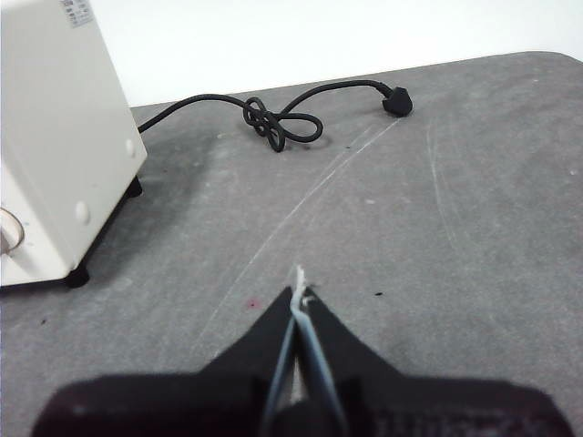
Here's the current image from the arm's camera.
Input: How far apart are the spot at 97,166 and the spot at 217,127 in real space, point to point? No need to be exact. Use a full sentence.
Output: The spot at 97,166 and the spot at 217,127 sit about 11 inches from each other.
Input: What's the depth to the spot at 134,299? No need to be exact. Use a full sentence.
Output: The depth of the spot at 134,299 is 12 inches.
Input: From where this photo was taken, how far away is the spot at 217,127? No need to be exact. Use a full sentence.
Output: From where the picture was taken, the spot at 217,127 is about 24 inches away.
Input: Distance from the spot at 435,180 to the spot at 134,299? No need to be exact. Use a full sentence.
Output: The distance separating the spot at 134,299 and the spot at 435,180 is roughly 11 inches.
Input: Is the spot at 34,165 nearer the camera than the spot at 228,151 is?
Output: yes
